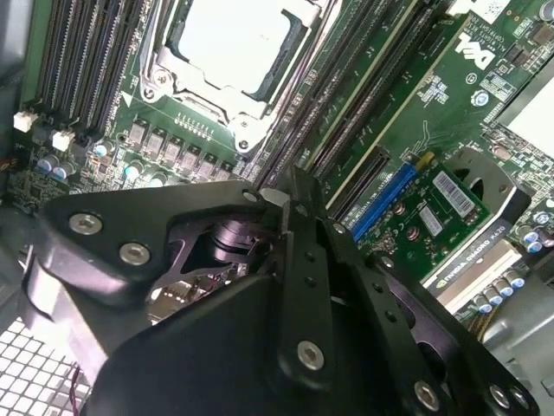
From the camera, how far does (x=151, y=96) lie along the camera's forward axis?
18.0 centimetres

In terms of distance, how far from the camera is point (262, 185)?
203 mm

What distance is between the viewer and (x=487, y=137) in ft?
0.596

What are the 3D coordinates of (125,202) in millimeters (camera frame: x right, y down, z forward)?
(-37, -1, 85)

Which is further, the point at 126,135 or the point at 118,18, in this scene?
the point at 126,135

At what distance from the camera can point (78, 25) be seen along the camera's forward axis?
163 mm

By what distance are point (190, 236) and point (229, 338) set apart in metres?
0.040

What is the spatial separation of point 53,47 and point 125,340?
16.8cm

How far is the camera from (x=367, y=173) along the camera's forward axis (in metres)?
0.192

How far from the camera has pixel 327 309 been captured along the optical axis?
79 millimetres

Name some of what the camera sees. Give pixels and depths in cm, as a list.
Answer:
- socket (228, 44): 16.0 cm
- graphics card (451, 217): 14.3 cm

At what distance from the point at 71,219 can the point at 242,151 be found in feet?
0.418

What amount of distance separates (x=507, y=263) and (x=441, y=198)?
0.090m

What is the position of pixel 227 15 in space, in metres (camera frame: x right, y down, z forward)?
(-0.022, -0.086, 0.153)

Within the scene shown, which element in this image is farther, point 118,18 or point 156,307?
point 156,307

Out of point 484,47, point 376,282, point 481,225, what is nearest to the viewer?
point 376,282

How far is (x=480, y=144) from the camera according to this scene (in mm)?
184

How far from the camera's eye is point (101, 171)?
203 mm
